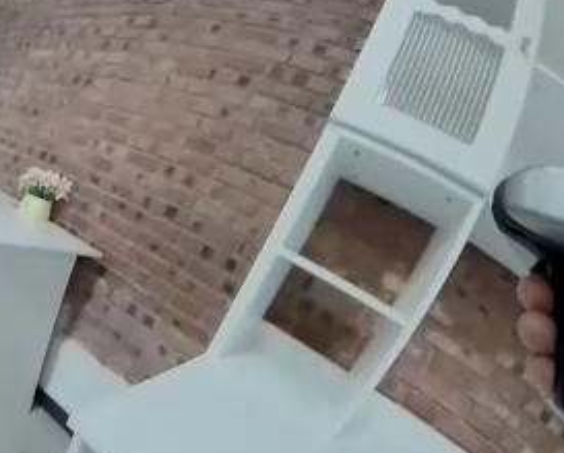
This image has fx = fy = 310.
Compared with the surface at (x=362, y=259), the surface at (x=172, y=180) is farther from the lens by 0.130 m.
Compared with the surface at (x=327, y=429), the surface at (x=32, y=276) is farther from the lens by 0.174 m.
Compared with the surface at (x=321, y=209), the surface at (x=244, y=108) is farther from the lens by 0.166 m.
From the viewpoint of this photo, the surface at (x=242, y=218) is 0.918 m away.
In the real scene, the surface at (x=244, y=108) and the surface at (x=172, y=180) are separated by 0.312 m, point to point.
The segment joining the surface at (x=362, y=259) and the surface at (x=242, y=218) has a length of 0.346 m.
The surface at (x=321, y=209) and the surface at (x=32, y=276) are 0.819 m apart.
